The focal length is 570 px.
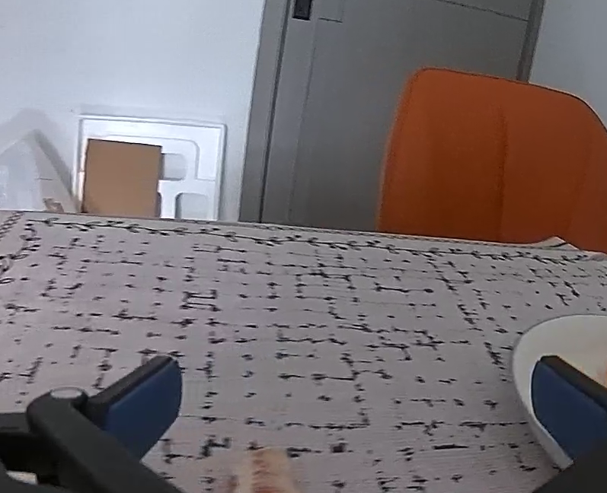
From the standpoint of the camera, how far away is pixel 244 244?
515 millimetres

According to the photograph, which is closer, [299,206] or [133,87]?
[133,87]

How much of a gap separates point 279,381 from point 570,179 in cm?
71.1

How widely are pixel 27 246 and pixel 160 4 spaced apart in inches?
51.41

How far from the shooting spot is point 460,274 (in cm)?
50.6

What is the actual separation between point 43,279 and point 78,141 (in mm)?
1370

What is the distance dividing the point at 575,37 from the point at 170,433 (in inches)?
63.83

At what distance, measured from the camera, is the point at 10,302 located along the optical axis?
375 mm

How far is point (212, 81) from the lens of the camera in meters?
1.647

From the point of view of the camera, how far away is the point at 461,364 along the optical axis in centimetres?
37.6

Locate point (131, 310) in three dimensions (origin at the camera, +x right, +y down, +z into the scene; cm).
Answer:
(-12.3, 4.6, 39.2)

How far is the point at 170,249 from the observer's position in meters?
0.487

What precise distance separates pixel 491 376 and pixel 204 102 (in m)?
1.470

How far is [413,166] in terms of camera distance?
74.9cm

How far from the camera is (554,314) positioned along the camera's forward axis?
458 mm

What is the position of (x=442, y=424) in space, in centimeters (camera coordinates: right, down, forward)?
(8.2, 10.8, 32.1)

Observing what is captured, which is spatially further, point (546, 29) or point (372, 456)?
point (546, 29)

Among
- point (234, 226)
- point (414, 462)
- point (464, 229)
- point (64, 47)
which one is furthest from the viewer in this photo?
point (64, 47)

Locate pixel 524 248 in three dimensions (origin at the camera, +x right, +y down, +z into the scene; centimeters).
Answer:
(24.3, 0.3, 59.3)

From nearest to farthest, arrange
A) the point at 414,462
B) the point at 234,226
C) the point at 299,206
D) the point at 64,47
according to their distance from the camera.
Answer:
the point at 414,462, the point at 234,226, the point at 64,47, the point at 299,206

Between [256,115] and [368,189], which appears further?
[368,189]

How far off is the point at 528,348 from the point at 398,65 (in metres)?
1.474

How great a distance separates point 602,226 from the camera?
0.831 metres
